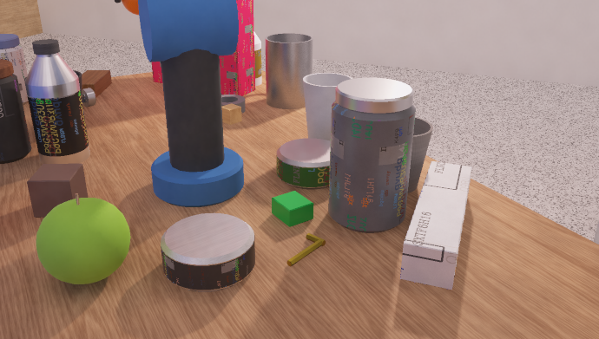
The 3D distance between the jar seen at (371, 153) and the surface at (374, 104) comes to two inches.
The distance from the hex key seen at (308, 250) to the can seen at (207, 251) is four inches.
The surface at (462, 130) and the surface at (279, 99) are seventy-five inches apart.
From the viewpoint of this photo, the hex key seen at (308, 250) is twenty-one inches away.
